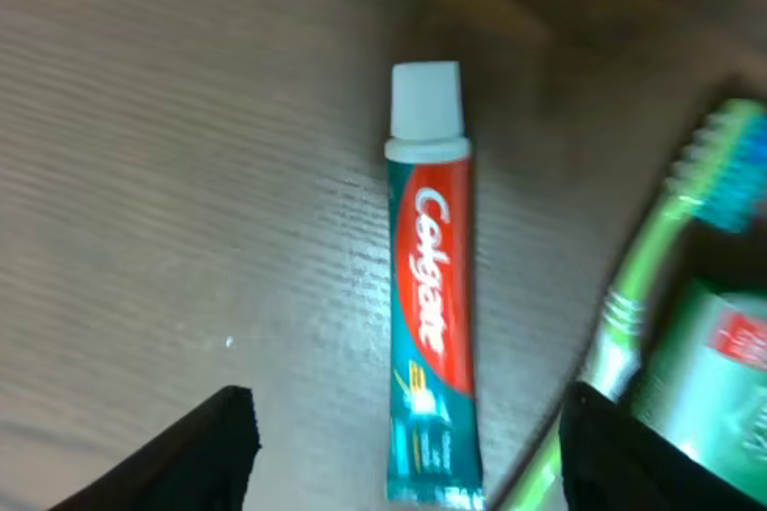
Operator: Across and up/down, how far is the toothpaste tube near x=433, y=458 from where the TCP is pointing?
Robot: 0.5 inches to the right, then 2.5 inches down.
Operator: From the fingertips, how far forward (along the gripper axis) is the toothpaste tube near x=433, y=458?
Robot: 1.7 inches.
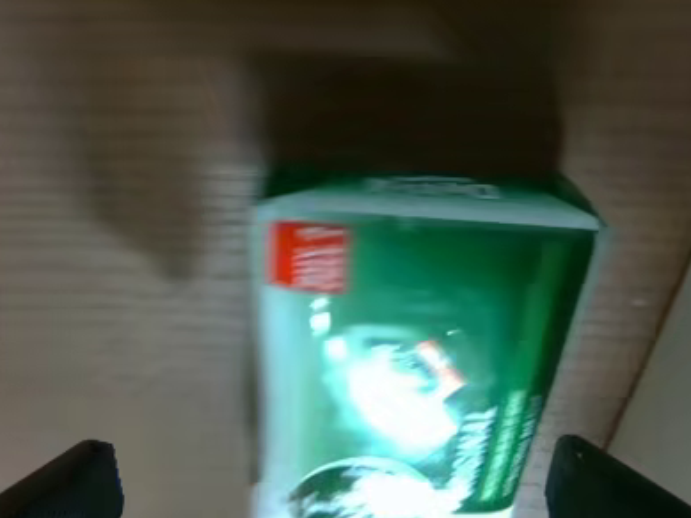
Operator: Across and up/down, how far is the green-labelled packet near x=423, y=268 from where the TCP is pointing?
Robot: 0.7 inches to the right, then 1.3 inches up.
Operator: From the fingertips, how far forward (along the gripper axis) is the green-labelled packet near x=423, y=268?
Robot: 0.3 inches.
